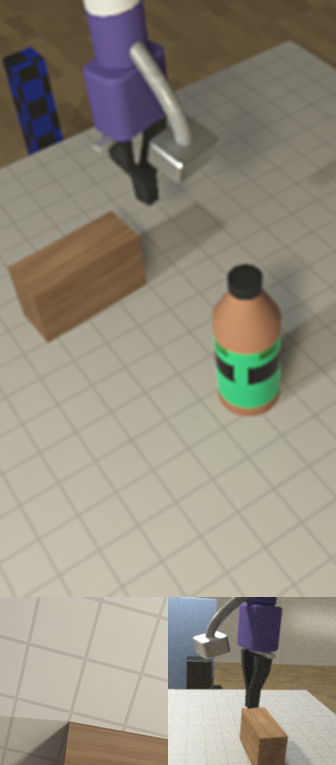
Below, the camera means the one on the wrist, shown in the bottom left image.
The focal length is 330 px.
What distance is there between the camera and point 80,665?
22.5 cm

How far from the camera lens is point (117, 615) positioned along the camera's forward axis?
217mm

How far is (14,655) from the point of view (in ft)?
0.733

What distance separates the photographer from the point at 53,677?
8.94 inches

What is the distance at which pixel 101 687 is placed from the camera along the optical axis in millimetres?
229

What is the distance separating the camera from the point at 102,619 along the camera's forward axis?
217 millimetres

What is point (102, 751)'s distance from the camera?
19.7 cm

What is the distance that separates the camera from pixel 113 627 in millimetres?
219

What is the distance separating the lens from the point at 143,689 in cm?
22.9
